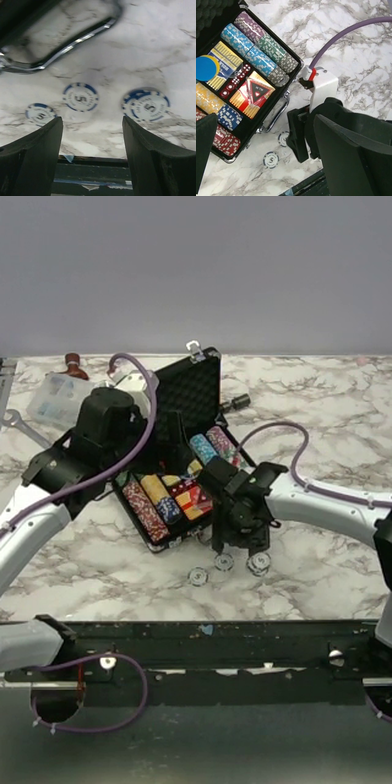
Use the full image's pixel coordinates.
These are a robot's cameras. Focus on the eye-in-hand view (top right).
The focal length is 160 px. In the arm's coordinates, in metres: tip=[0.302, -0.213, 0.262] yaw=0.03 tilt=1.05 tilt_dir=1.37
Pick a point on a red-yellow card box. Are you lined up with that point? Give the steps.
Red-yellow card box: pixel (254, 93)
Going straight down, the gripper lands at: (234, 119)
Error right in the image: about 0.044 m
Error up in the image: about 0.056 m
Image right, in the arm's axes = (cos(yaw), sin(yaw)) = (cos(0.03), sin(0.03)) = (1.000, 0.030)
Image up, in the arm's axes = (-sin(yaw), cos(yaw)) = (-0.030, 1.000)
Move = error right * image right + error up * image up = 0.044 * (1.000, 0.030) + 0.056 * (-0.030, 1.000) = (0.042, 0.057) m
Target = tip + move = (0.302, -0.213) + (0.042, 0.057) = (0.344, -0.156) m
Distance to move = sqrt(0.042^2 + 0.057^2) = 0.071 m
Lined up (within 0.02 m)? 0.071 >= 0.02, so no
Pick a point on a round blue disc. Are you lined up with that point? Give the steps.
Round blue disc: pixel (203, 68)
Going straight down, the gripper lands at: (234, 119)
Error right in the image: about -0.063 m
Error up in the image: about 0.101 m
Image right, in the arm's axes = (cos(yaw), sin(yaw)) = (cos(0.03), sin(0.03)) = (1.000, 0.030)
Image up, in the arm's axes = (-sin(yaw), cos(yaw)) = (-0.030, 1.000)
Move = error right * image right + error up * image up = -0.063 * (1.000, 0.030) + 0.101 * (-0.030, 1.000) = (-0.066, 0.099) m
Target = tip + move = (0.302, -0.213) + (-0.066, 0.099) = (0.236, -0.114) m
Distance to move = sqrt((-0.066)^2 + 0.099^2) = 0.119 m
Lined up (within 0.02 m)? 0.119 >= 0.02, so no
